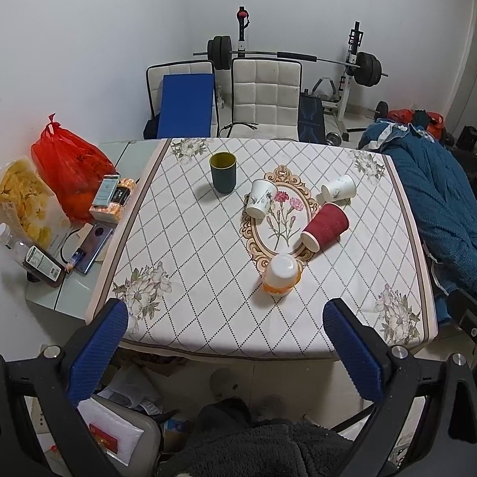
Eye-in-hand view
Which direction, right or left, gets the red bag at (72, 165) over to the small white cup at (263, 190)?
right

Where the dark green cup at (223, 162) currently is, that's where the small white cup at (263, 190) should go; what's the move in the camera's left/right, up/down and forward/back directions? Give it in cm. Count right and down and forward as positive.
-10.0, -8.4, +4.0

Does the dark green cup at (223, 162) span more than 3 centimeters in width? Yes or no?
yes

